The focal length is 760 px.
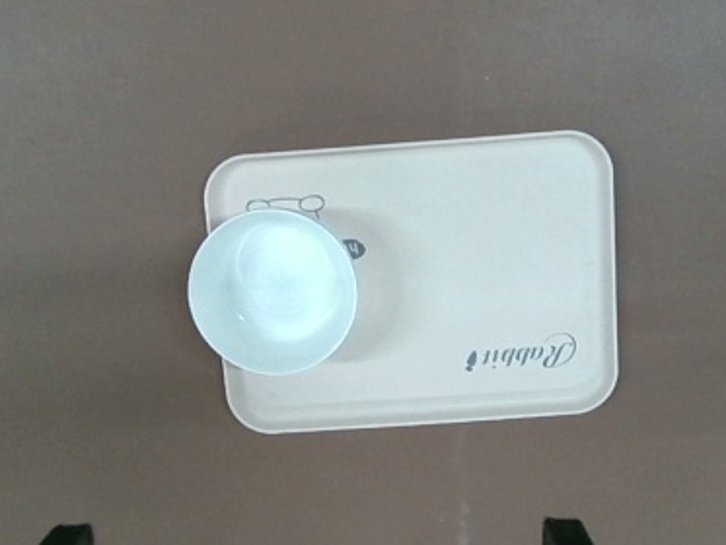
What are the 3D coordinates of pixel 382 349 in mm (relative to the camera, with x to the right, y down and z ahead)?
(15, 60, 594)

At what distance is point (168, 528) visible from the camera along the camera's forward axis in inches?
24.88

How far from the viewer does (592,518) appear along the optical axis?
2.026 ft

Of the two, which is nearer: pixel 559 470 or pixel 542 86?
pixel 542 86

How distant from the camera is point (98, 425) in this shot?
61.6 centimetres

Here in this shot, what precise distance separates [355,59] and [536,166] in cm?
15.6

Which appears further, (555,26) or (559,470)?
(559,470)

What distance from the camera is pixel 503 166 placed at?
563 mm

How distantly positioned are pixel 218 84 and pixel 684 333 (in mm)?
405

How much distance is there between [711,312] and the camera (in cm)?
58.1

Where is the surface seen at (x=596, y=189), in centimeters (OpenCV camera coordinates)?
(17.6, -6.2, 56.3)

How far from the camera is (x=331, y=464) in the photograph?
2.021ft

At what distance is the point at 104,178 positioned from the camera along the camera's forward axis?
0.58 m

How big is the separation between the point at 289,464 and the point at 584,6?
420mm

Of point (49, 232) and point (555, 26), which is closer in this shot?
point (555, 26)

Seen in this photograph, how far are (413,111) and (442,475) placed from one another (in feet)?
0.95

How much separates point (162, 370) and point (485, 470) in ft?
0.89

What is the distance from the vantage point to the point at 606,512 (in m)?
0.62

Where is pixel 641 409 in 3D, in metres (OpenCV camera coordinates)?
(0.221, 0.109, 0.598)

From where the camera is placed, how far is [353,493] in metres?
0.62

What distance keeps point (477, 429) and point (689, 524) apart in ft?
0.63
